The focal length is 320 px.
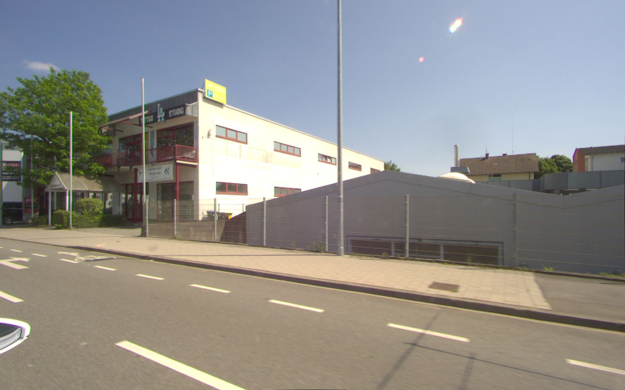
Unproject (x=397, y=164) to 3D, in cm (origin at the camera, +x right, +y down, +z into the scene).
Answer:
(1451, -594, 5474)

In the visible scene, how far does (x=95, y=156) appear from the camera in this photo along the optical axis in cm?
2475

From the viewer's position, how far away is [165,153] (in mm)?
21024

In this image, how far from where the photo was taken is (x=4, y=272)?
7278mm

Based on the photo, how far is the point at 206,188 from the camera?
73.1 feet

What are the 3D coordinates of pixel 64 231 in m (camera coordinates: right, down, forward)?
(-13.63, 1.62, 17.56)

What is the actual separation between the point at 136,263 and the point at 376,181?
976 centimetres

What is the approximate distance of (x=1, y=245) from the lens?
39.8ft

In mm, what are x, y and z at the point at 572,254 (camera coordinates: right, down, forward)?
(8675, 1729, 10671)

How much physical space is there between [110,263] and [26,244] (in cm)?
732

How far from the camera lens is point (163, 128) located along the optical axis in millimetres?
24121

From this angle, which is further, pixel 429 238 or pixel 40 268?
pixel 429 238

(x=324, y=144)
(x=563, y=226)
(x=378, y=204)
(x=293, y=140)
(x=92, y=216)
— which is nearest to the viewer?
(x=563, y=226)

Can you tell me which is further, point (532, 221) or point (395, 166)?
point (395, 166)

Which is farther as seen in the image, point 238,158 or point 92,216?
point 238,158

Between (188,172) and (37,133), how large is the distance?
9.49m

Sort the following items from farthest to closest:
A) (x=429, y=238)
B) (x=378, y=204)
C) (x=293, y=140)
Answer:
(x=293, y=140) → (x=378, y=204) → (x=429, y=238)

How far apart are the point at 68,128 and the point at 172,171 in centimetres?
793

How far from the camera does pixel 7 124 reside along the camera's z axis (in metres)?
21.8

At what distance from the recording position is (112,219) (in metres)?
21.8

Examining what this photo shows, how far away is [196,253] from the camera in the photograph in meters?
9.96

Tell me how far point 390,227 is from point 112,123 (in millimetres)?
21749

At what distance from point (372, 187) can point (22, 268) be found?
470 inches
